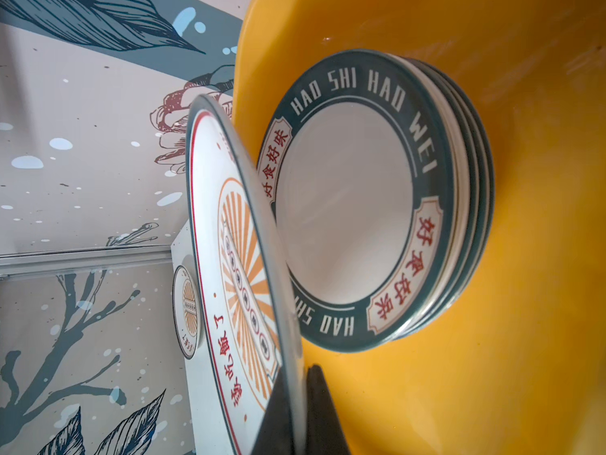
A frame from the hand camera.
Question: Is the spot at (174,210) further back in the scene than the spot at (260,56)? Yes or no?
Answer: Yes.

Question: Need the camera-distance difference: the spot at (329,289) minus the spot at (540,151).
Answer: 2.1 inches.

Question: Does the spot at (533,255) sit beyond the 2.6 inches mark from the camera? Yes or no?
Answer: Yes.

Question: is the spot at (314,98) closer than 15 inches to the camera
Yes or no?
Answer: Yes.

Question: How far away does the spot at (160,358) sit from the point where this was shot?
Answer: 26.9 inches.

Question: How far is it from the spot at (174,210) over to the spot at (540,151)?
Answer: 23.0 inches.

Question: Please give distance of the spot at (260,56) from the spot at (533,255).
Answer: 9.0 inches.

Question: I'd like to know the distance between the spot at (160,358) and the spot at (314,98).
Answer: 28.5 inches.

